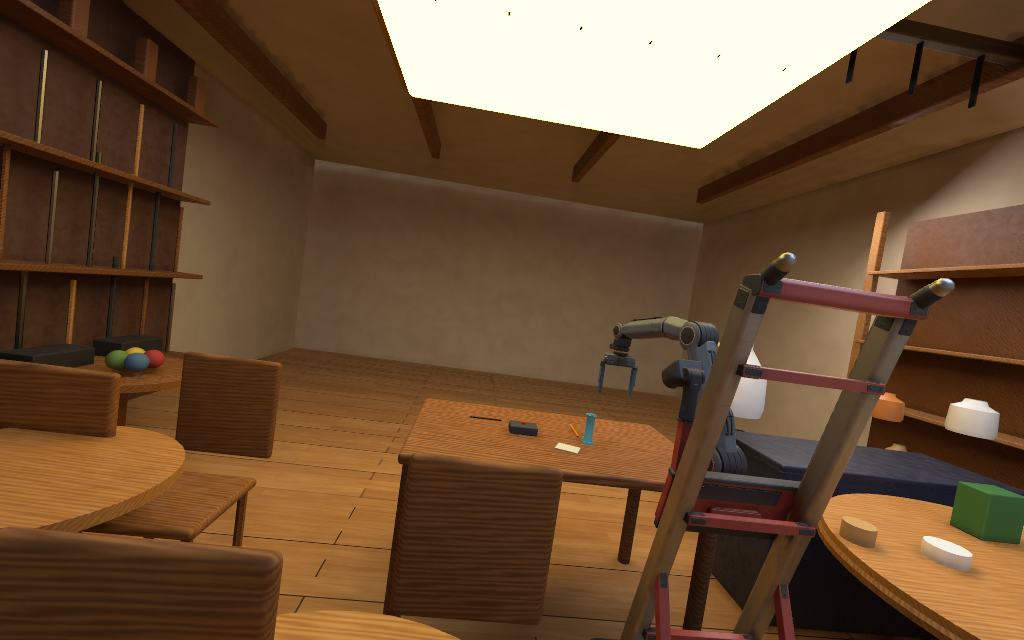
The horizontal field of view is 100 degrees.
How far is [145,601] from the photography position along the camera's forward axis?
67.5 cm

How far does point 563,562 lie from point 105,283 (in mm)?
3424

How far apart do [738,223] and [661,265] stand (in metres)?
1.528

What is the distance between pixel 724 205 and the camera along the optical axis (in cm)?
656.0

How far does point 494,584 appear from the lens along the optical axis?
1229 millimetres

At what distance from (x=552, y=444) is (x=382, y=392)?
3983mm

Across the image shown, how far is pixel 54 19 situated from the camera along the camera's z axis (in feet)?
6.935

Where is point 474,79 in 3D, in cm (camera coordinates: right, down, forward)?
(-24.4, -156.3, 281.0)

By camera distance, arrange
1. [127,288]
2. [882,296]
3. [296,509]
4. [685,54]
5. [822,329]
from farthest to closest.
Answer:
[822,329] > [127,288] > [296,509] > [685,54] > [882,296]

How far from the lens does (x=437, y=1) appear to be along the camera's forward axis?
6.868 ft

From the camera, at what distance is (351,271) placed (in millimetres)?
7590

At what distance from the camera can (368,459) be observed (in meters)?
3.386

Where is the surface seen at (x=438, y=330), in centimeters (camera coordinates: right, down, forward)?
(-132.2, 18.9, 777.6)

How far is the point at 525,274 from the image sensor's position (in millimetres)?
7835

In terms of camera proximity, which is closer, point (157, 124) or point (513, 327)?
point (157, 124)

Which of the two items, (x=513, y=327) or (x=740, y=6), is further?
(x=513, y=327)

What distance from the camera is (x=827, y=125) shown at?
3694 millimetres

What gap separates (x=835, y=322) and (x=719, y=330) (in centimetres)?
221.8

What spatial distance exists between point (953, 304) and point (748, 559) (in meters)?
2.803

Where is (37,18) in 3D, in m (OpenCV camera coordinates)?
(-2.290, -1.455, 2.087)

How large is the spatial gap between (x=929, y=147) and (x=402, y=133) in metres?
5.374

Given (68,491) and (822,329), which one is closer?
(68,491)

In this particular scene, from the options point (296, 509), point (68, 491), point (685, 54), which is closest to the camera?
point (68, 491)
